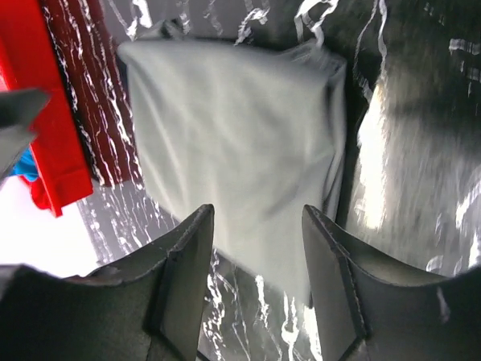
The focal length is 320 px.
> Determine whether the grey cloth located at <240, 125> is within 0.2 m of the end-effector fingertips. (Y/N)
Y
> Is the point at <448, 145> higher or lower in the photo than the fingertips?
higher
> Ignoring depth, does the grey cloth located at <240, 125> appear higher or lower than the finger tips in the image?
higher
